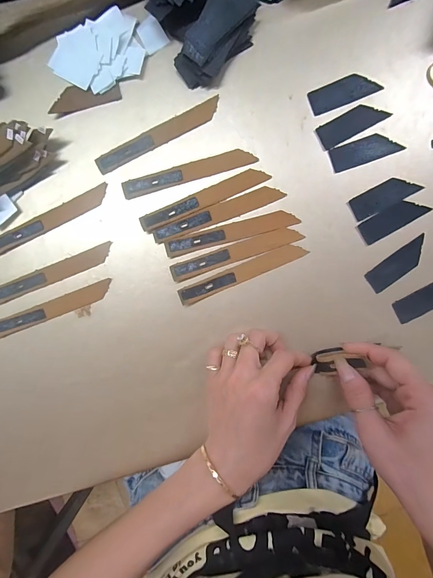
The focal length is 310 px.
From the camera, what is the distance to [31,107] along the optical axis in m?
0.29

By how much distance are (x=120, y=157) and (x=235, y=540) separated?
1.256 feet

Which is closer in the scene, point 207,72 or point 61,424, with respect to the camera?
point 207,72

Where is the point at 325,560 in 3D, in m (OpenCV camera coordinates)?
(0.099, 0.247, 0.281)

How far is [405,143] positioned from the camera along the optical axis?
0.935 feet

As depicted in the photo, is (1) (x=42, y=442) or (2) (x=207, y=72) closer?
(2) (x=207, y=72)

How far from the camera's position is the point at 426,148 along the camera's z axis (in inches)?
11.19

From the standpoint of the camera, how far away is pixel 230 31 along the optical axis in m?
0.26

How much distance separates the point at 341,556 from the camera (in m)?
0.29

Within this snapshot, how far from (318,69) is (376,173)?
109mm

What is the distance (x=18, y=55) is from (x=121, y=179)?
0.14m

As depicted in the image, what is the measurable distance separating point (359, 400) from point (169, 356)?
17.0 centimetres

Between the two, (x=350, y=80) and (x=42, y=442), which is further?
(x=42, y=442)

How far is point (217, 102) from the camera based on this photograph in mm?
286

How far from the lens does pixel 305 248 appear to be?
0.29 m

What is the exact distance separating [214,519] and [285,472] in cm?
9.3

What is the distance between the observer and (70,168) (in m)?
0.29

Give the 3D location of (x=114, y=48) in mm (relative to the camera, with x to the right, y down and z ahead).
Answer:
(-92, -217, 279)

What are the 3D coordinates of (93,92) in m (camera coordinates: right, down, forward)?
(-0.113, -0.180, 0.285)

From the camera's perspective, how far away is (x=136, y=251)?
295 millimetres

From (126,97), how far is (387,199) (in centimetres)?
26.1
